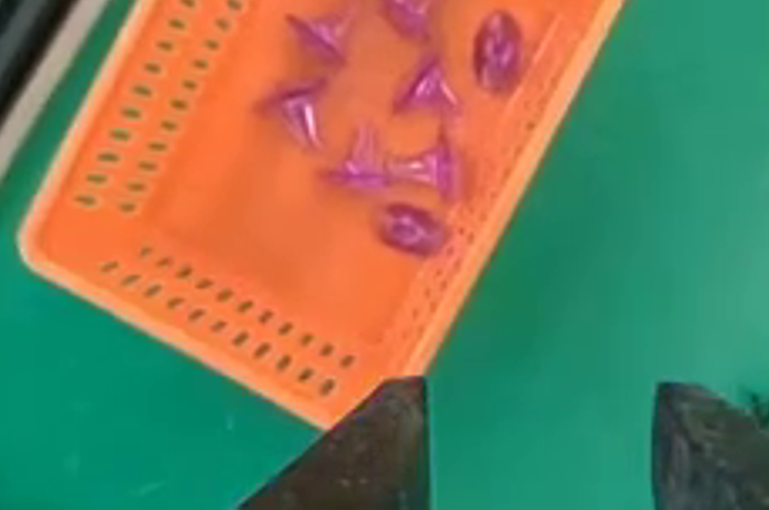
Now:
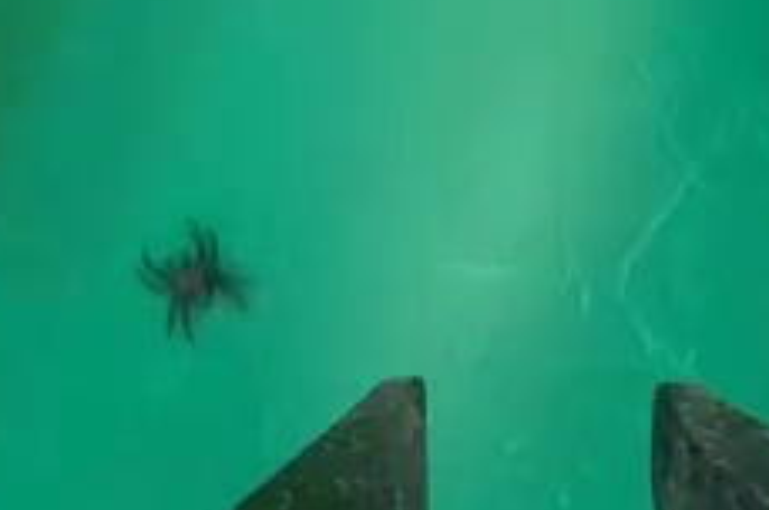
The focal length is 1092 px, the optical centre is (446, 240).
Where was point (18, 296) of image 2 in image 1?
[586, 438]
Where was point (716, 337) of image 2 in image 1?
out of view
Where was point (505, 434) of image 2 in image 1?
out of view
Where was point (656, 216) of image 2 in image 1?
out of view
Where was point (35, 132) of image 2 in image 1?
[616, 288]
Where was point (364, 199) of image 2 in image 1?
out of view
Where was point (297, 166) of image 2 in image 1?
out of view
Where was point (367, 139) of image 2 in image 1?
out of view
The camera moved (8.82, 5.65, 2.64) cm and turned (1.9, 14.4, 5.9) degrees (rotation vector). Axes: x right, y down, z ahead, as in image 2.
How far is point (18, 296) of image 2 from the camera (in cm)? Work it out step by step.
Match in image 1: (586, 438)
Lens distortion: small
Without the rotation = (586, 438) rotated by (-1.9, -14.4, -5.9) degrees = (332, 474)
Disparity in x = 332 - 18 = 314 px
Pixels from centre = 332 - 446 = -114 px
Depth = (focal length * move right - pixels from centre * move ahead) / disparity = (1092 * 8.82 - (-114) * 2.64) / 314 = (9631.44 - (-300.96)) / 314 = 9932.4 / 314 = 31.6 cm
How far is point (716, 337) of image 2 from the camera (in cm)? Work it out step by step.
Match in image 1: out of view, so can't triangulate
Estimated depth ~ 35.7 cm
